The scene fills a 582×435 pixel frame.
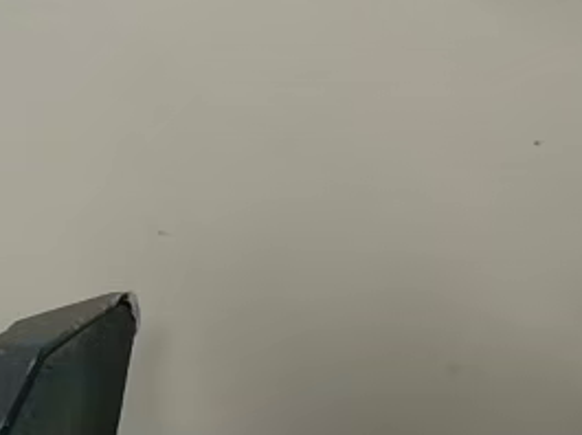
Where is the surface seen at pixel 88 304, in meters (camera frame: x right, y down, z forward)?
(-0.022, 0.010, 0.098)

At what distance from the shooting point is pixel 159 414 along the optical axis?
0.338 ft

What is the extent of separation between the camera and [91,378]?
8.5 cm

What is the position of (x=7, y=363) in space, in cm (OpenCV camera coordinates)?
(-2.4, 1.2, 7.5)

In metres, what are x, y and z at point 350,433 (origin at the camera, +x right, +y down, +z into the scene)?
(0.007, 0.026, 0.103)

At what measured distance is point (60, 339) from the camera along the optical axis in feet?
0.26

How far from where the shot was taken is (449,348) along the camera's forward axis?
10.8cm

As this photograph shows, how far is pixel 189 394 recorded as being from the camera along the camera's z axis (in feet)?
0.34

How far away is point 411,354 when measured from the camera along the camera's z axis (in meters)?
0.11

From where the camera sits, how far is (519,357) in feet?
0.35

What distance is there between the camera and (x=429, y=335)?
11.0 cm

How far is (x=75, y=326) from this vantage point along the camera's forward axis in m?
0.09
